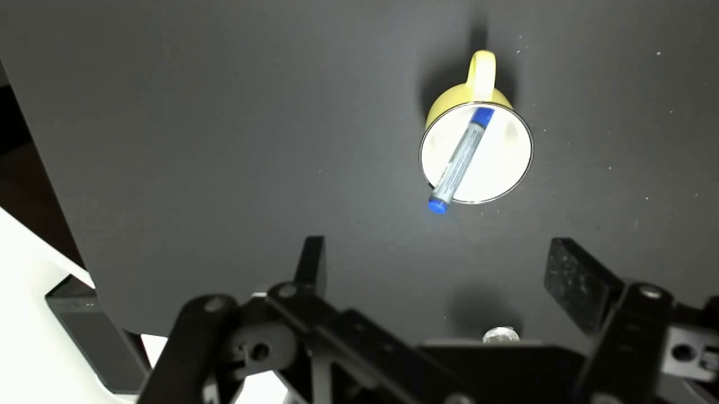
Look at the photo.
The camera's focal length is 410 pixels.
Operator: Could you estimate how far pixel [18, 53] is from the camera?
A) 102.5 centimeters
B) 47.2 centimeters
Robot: B)
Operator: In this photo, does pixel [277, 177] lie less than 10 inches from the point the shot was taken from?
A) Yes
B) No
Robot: B)
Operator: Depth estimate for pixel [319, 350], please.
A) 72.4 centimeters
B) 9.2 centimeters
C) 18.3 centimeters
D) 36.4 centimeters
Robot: B)
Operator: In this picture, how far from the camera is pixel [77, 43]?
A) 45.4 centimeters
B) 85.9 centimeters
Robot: A)
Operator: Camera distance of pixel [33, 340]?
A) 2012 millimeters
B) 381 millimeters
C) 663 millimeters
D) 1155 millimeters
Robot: D)
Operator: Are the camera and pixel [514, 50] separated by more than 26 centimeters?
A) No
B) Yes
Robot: B)
